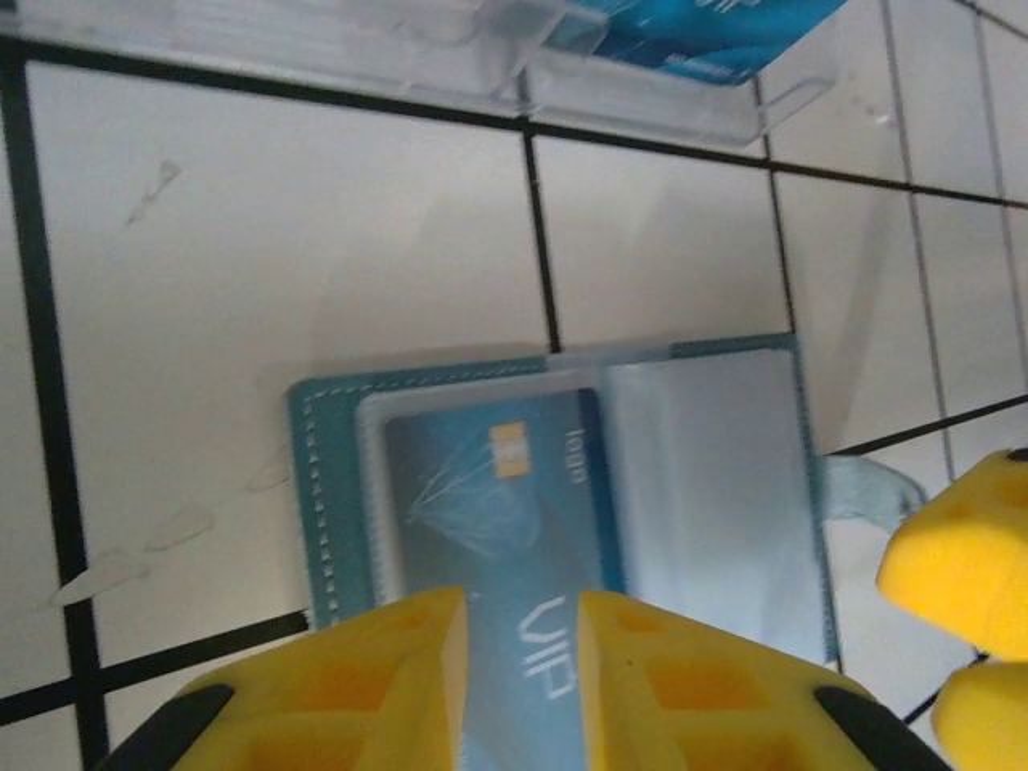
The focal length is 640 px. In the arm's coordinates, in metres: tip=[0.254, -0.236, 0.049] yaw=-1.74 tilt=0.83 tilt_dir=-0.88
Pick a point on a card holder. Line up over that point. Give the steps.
Card holder: pixel (707, 498)
Spot straight below the gripper: (417, 587)
Offset right in the picture ≈ 0.081 m
Offset up in the picture ≈ 0.015 m
Picture right, in the arm's axes = (cos(yaw), sin(yaw)) = (cos(-1.74), sin(-1.74)) = (-0.168, -0.986)
Picture up, in the arm's axes = (-sin(yaw), cos(yaw)) = (0.986, -0.168)
Move = offset right · picture right + offset up · picture up = 0.081 · (-0.168, -0.986) + 0.015 · (0.986, -0.168) = (0.001, -0.082) m
Target = tip + move = (0.254, -0.236) + (0.001, -0.082) = (0.255, -0.318) m
Distance to move = √(0.001² + (-0.082)²) = 0.082 m
Lined up before moving (within 0.02 m)? 0.082 ≥ 0.02, so no
